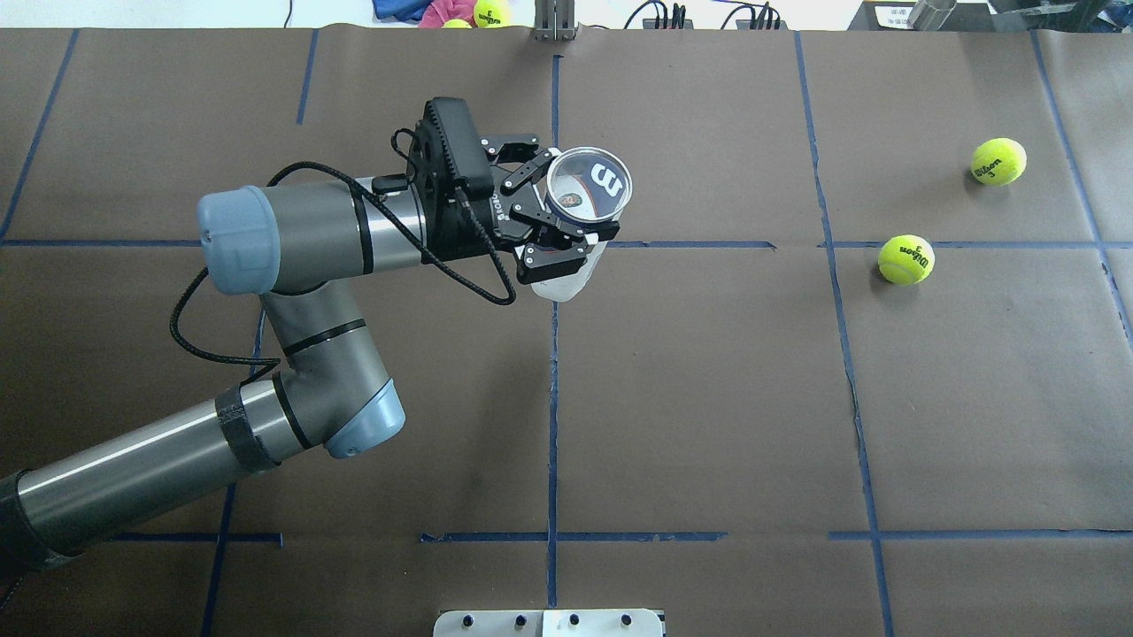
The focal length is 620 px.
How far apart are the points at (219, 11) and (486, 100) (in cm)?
62.5
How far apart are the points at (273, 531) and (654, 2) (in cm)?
105.8
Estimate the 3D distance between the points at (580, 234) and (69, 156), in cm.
88.3
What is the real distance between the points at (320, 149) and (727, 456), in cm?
74.3
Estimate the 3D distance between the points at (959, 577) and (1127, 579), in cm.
20.4
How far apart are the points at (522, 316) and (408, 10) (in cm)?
70.5
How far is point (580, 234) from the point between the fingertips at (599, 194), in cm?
6.6
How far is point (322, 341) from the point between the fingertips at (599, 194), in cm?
28.2
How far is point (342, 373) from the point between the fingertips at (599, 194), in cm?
28.3
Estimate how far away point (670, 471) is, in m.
0.786
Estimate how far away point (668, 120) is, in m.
0.977
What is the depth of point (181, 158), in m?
0.940
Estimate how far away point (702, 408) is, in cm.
81.8
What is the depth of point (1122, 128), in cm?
97.6
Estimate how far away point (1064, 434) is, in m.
0.807
